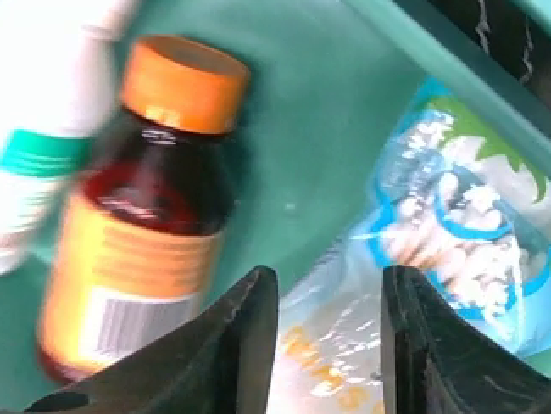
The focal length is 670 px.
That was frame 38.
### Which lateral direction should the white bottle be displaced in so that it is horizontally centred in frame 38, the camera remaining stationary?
right

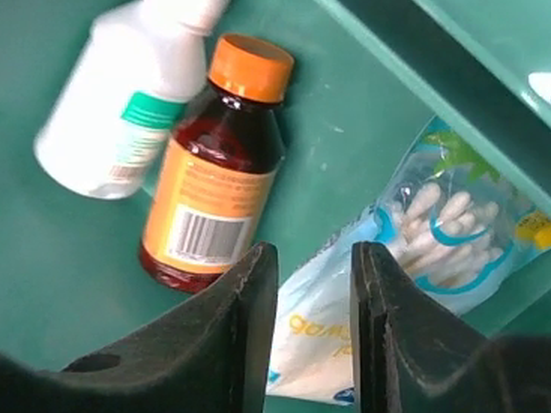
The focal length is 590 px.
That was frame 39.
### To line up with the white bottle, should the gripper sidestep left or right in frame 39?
left

